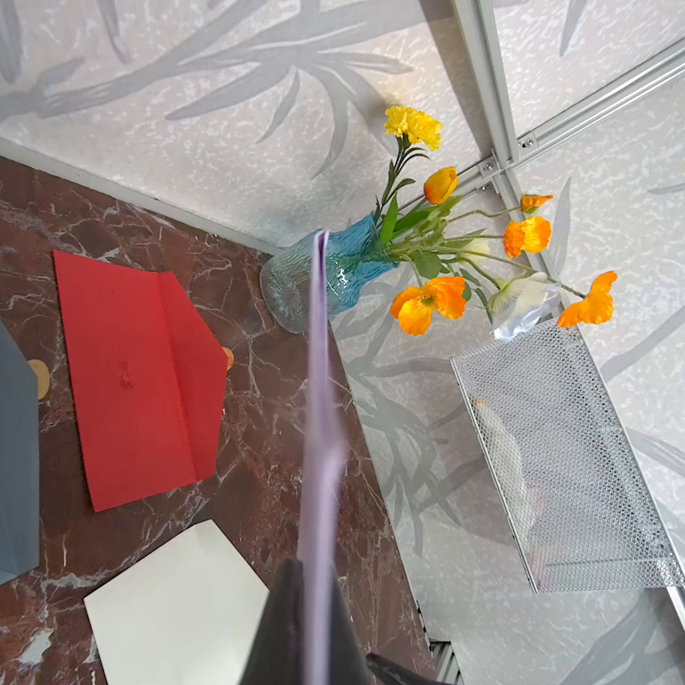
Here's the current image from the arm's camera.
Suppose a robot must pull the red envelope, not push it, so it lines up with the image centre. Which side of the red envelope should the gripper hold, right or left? right
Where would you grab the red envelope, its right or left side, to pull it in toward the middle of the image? right
